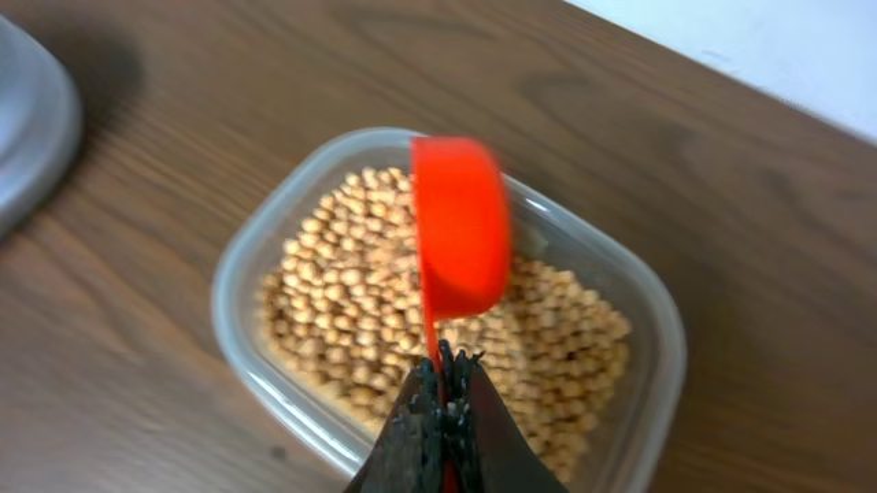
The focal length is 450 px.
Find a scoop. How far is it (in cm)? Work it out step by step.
Position in the image: (461, 206)
Endpoints: (418, 253), (509, 247)
Apparent size = sqrt((509 - 418)^2 + (253 - 247)^2) = 91 px
Actual size: about 2.6 cm
Depth = focal length * actual size / apparent size = 450 * 2.6 / 91 = 12.9 cm
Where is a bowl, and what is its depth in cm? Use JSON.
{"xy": [555, 237], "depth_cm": 18.1}
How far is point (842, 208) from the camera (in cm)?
28.7
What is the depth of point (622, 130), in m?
0.294
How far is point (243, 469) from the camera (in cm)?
19.5
